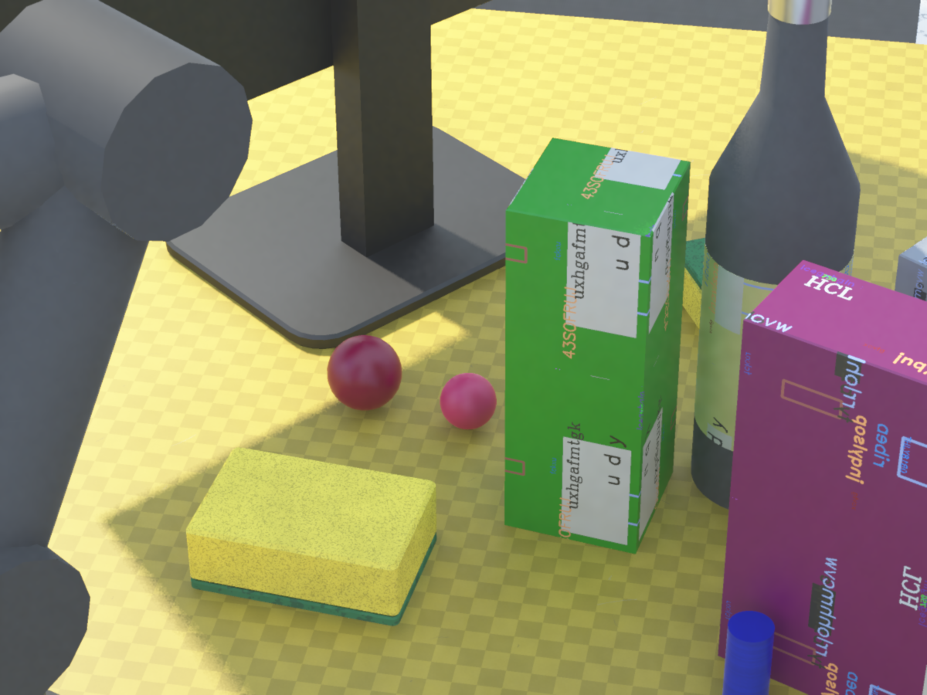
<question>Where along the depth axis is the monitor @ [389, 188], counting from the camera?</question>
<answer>The camera sees the monitor @ [389, 188] at a depth of 144 centimeters.</answer>
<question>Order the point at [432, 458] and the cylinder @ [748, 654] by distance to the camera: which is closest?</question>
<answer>In the comparison between the point at [432, 458] and the cylinder @ [748, 654], the closer to the camera is the cylinder @ [748, 654].</answer>
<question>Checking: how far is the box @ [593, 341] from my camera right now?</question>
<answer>Along the camera's viewing axis, the box @ [593, 341] is 117 centimeters out.</answer>
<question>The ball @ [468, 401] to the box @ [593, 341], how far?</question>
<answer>The Euclidean distance from the ball @ [468, 401] to the box @ [593, 341] measures 15 centimeters.</answer>
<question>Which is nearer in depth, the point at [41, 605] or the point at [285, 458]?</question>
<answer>In this photo, of the point at [41, 605] and the point at [285, 458], the one closer to the camera is the point at [41, 605].</answer>
